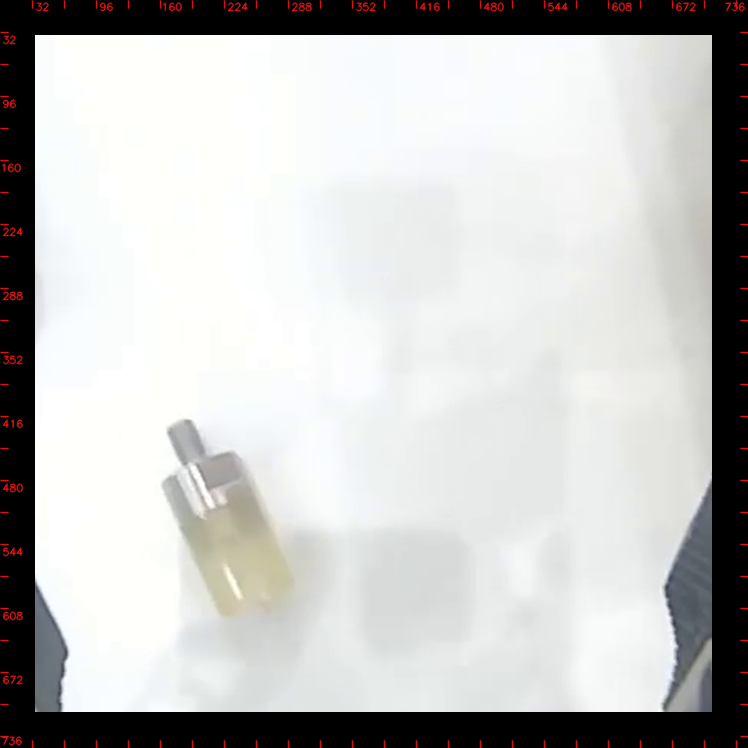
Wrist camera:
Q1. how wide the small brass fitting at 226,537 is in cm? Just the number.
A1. 2.5

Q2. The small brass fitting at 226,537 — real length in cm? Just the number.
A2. 6.2

